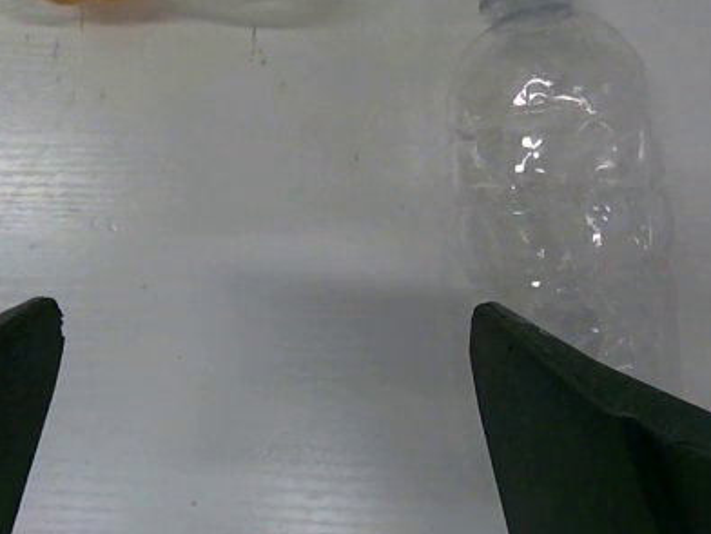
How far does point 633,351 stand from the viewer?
265 mm

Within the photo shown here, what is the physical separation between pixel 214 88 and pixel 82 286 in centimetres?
8.5

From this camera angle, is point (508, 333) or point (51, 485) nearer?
point (508, 333)

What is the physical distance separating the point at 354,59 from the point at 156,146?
0.077 meters

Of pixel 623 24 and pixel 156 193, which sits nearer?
pixel 156 193

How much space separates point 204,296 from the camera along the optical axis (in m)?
0.253

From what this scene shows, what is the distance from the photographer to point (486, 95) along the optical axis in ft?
0.845

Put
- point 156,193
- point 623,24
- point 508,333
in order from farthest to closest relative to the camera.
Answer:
1. point 623,24
2. point 156,193
3. point 508,333

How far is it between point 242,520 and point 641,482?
20.7 centimetres

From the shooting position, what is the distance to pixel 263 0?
9.72 inches

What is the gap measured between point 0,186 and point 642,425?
8.80 inches

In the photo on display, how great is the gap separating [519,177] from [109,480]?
0.604 ft

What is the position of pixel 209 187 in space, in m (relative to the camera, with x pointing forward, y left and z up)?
(0.250, 0.052, 0.028)

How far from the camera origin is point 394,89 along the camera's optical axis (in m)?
0.257

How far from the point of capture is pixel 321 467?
0.265 metres

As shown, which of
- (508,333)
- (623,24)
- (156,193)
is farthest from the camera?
(623,24)

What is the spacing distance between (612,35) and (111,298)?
0.673 ft

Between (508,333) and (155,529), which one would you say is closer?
(508,333)

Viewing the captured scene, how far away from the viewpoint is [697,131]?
27.6 centimetres

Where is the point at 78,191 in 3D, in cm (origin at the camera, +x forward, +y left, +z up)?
(24.3, 9.8, 2.6)

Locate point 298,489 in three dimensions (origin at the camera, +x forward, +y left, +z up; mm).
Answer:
(264, 21, -81)

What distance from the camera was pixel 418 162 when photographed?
26.0cm

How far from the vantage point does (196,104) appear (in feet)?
0.808
